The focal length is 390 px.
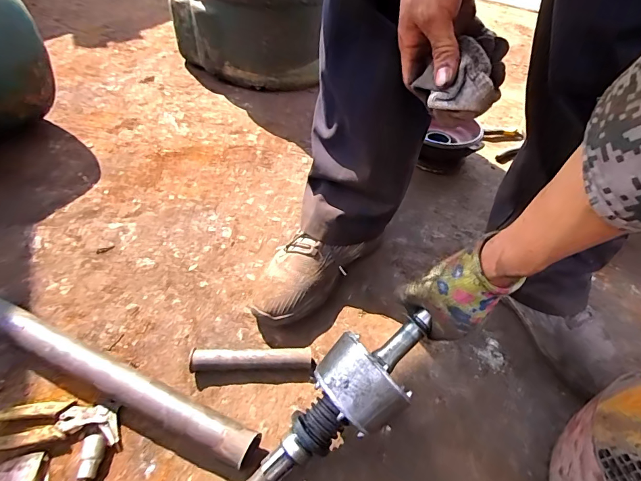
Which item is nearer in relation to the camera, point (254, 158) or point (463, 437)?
point (463, 437)

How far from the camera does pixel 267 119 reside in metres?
0.93

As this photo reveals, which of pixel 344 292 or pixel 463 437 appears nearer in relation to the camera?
pixel 463 437

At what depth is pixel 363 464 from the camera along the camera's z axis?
1.398 feet

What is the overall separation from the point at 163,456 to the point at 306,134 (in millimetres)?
663

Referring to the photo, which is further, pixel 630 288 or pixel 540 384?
pixel 630 288

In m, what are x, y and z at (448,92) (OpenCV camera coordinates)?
(0.122, -0.140, 0.357)

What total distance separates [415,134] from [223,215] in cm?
37.1

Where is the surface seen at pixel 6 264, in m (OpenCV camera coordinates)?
(-0.472, 0.036, 0.638)

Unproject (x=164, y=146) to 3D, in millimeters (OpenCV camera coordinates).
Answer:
(-322, -198, 850)

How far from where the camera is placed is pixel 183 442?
1.423 feet

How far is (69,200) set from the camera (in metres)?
0.73

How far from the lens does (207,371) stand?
49.6 centimetres

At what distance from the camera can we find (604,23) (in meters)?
0.31

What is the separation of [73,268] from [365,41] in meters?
0.53

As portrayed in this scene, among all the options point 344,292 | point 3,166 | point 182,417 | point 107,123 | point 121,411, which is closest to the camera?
point 182,417

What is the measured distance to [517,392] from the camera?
0.48m

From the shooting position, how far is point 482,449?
0.43m

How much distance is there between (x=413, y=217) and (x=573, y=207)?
44.0 cm

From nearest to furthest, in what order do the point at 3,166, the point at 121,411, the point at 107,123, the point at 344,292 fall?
the point at 121,411
the point at 344,292
the point at 3,166
the point at 107,123

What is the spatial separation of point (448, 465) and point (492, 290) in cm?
21.8

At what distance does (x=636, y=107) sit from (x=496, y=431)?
15.26 inches

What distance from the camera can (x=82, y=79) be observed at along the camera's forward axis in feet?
3.40
